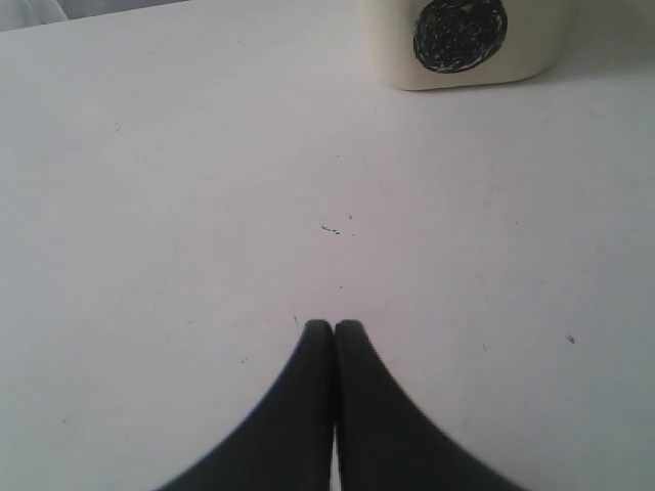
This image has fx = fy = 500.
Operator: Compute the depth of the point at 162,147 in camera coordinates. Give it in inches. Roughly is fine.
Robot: roughly 18 inches
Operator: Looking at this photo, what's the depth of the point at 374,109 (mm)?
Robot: roughly 454 millimetres
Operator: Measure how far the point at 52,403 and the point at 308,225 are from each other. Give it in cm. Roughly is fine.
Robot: roughly 19 centimetres
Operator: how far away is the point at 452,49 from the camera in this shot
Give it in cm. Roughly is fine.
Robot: roughly 42 centimetres
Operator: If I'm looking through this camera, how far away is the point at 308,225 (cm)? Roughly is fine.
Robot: roughly 36 centimetres
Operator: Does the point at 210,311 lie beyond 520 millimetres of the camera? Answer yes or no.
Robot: no
